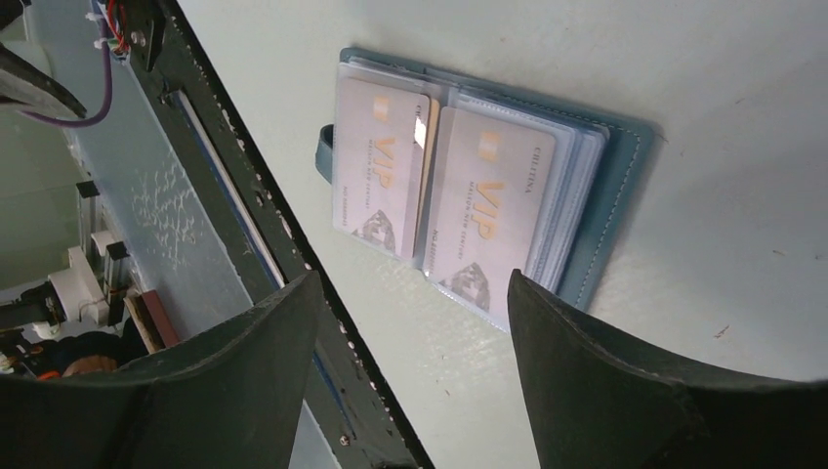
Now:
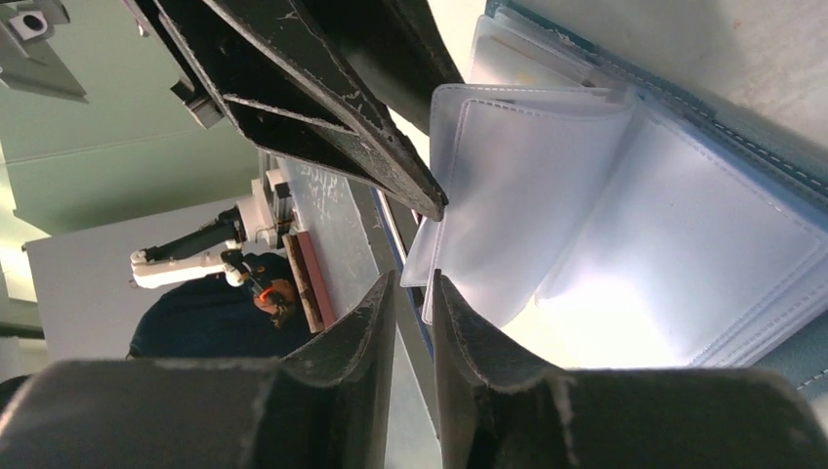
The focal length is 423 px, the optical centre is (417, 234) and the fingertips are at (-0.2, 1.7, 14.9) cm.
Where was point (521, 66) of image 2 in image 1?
[376, 92]
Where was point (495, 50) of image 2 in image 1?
[354, 85]
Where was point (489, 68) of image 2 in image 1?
[352, 98]
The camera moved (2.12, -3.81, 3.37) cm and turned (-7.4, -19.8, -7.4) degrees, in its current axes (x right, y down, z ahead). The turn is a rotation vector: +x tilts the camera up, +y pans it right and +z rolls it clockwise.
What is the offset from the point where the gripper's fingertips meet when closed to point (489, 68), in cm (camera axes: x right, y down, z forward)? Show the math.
Match in image 1: (352, 98)
Lens distortion: small
Corrected for the turn = (352, 98) rotated by (7.4, 19.8, 7.4) degrees = (523, 34)
Disparity in x = 523 − 489 = 34 px
Pixels from centre = 523 − 417 = 106 px
Depth = (focal length × move right − pixels from centre × move ahead) / disparity = (423 × 2.12 − 106 × 3.37) / 34 = (896.76 − 357.22) / 34 = 539.54 / 34 = 15.9 cm
Right of the camera = (x − centre x) × depth / focal length = (489 − 417) × 15.9 / 423 = 2.7 cm
Down from the camera = (y − centre y) × depth / focal length = (68 − 234) × 15.9 / 423 = -6.2 cm
From the fingertips = (right, down, depth) − fingertips = (2.7, -6.2, 15.9) − (-0.2, 1.7, 14.9) = (2.9, -7.9, 1.0) cm
Is that point where the fingertips would close? no
